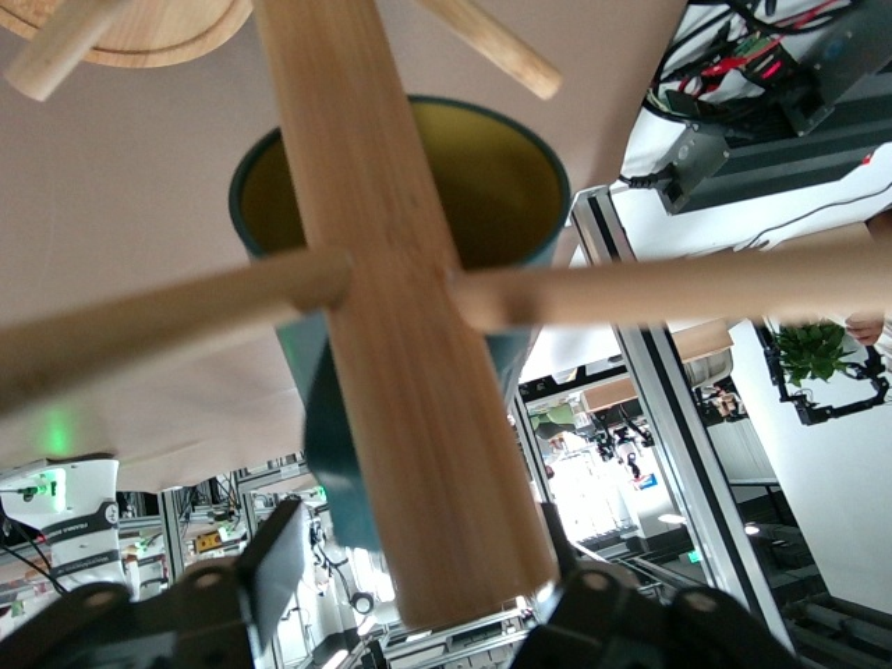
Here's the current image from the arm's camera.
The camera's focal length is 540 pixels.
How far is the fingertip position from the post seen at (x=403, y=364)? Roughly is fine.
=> 102 millimetres.
